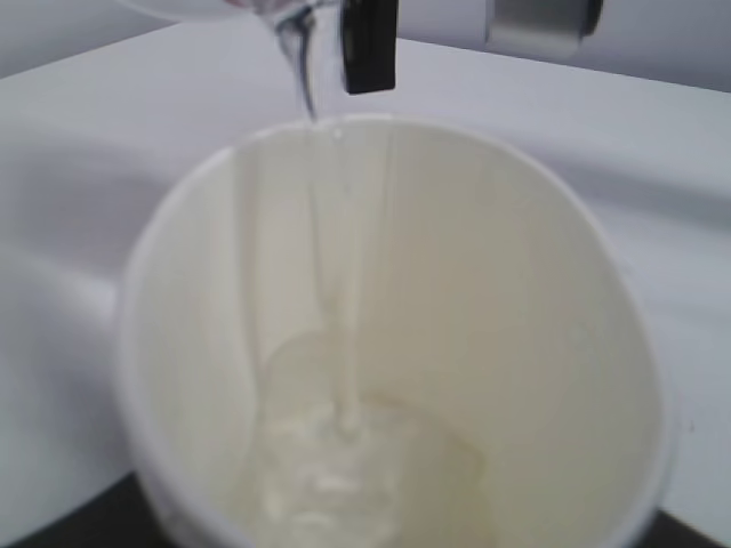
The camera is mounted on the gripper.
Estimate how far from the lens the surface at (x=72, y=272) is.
10.7 inches.
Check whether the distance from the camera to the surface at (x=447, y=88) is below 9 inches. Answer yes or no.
No.
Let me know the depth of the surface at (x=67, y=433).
8.0 inches.
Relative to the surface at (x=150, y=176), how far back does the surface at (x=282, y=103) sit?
5.3 inches.
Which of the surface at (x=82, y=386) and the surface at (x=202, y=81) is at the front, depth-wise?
The surface at (x=82, y=386).
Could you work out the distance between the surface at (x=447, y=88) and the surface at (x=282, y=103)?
7.7 inches.
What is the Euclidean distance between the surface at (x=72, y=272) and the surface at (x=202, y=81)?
11.0 inches.
